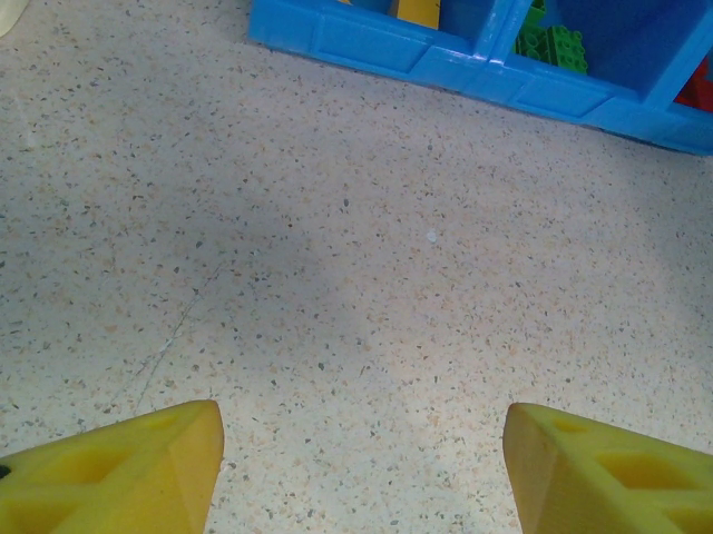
Operator: If you measured straight from the surface at (84, 406) to the surface at (500, 200) with a ruler, what would you get? No need to be exact.
Robot: about 29 centimeters
Operator: Is the surface at (163, 179) less than 20 centimeters away from where the picture was taken? Answer yes or no.
Robot: no
Operator: depth from camera for the surface at (563, 485)
No need to be exact.
Robot: about 7 centimeters
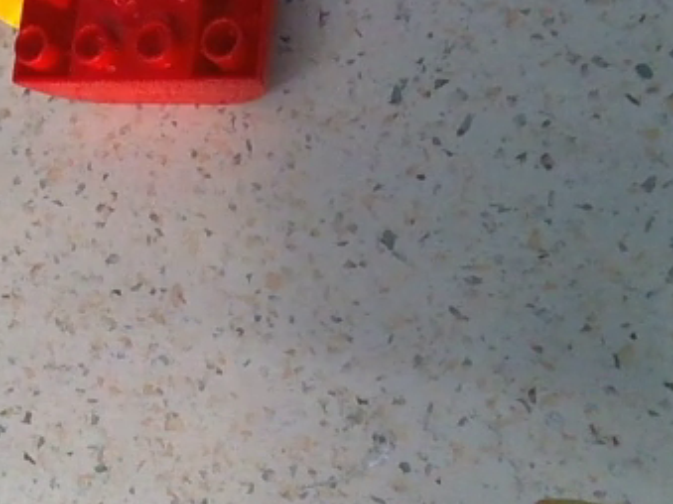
Operator: If you measured straight from the surface at (644, 280) to the surface at (76, 374) with a ruler, what would you get? No need to be exact.
Robot: about 13 centimeters
Operator: Is the surface at (372, 12) less than 7.3 centimeters away from where the picture was taken? Answer yes or no.
Robot: no
Operator: depth from camera for the surface at (540, 451)
No need to be exact.
Robot: about 16 centimeters
